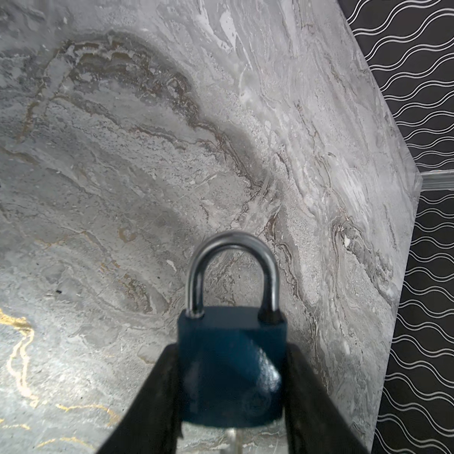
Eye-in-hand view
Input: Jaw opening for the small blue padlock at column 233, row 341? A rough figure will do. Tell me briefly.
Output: Approximately 4 cm.
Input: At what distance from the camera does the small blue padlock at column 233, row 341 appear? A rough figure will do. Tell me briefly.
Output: Close to 8 cm.
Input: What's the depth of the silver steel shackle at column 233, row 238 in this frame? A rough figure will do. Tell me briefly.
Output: Estimated at 8 cm.
